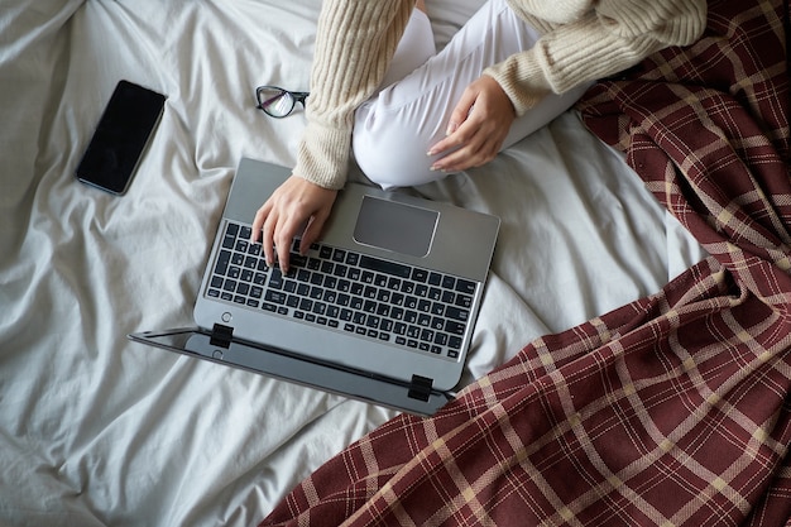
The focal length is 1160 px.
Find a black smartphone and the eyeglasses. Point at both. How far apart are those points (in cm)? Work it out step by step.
Black smartphone: pixel (120, 138), depth: about 162.5 cm
Eyeglasses: pixel (278, 100), depth: about 165.1 cm
Offset across the image: about 22.6 cm
Depth offset = 165.1 - 162.5 = 2.6 cm
Total distance = sqrt(offset across the image^2 + depth offset^2) = sqrt(22.6^2 + 2.6^2) = 22.7 cm
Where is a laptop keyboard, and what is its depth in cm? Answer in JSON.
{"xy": [348, 292], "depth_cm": 157.1}
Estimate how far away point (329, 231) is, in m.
1.579
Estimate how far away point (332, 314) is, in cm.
156.6
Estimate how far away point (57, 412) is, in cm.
153.9
